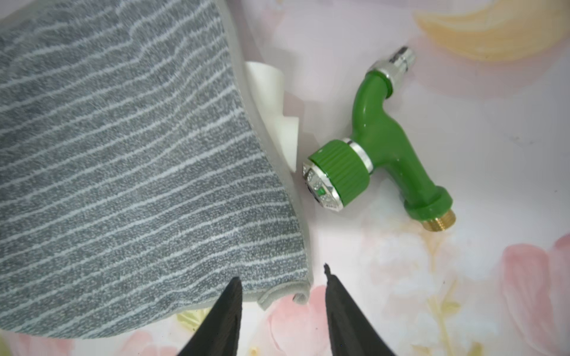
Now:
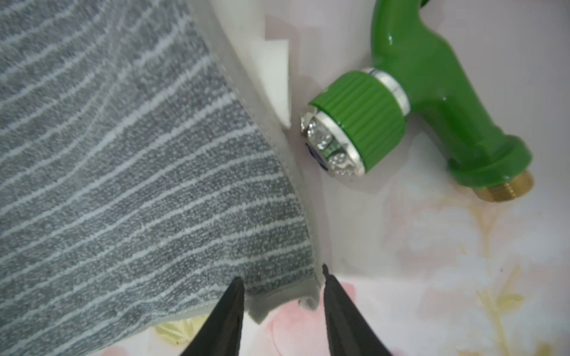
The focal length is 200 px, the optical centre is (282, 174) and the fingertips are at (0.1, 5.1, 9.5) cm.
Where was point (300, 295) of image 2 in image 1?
[296, 291]
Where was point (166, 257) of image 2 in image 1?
[196, 257]
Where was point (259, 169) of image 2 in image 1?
[272, 198]
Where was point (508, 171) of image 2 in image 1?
[438, 210]
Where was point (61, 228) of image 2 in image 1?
[114, 230]
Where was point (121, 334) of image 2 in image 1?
[154, 317]
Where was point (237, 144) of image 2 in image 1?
[260, 180]
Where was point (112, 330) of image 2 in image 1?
[149, 312]
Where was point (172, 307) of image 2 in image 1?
[196, 297]
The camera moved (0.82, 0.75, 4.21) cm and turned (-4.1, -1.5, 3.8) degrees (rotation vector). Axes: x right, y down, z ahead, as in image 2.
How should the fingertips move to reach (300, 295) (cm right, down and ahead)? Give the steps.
Match in image 1: (296, 291)
Lens distortion: small, but non-square pixels can throw off triangulation
Estimated depth ≈ 10.5 cm
Right of the camera ≈ 1.0 cm
Down from the camera ≈ 5.9 cm
From the fingertips = (right, down, depth) - fingertips = (1.0, 5.9, 10.5) - (0.1, 5.1, 9.5) = (0.9, 0.8, 1.0) cm
Between the fingers? maybe
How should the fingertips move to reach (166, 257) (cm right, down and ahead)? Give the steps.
Match in image 1: (196, 257)
Lens distortion: small
Without the rotation = (196, 257) rotated by (4.1, 1.5, -3.8) degrees = (209, 245)
Shift in x = 209 - 166 = 43 px
Pixels from centre = 209 - 282 = -73 px
Depth = (focal length · move right - pixels from centre · move ahead) / shift = (200 · 0.82 - (-73) · 4.21) / 43 = (164 - (-307.33)) / 43 = 471.33 / 43 = 11.0 cm
Right of the camera ≈ -6.4 cm
Down from the camera ≈ 4.3 cm
From the fingertips = (right, down, depth) - fingertips = (-6.4, 4.3, 11.0) - (0.1, 5.1, 9.5) = (-6.5, -0.8, 1.5) cm
Between the fingers? no
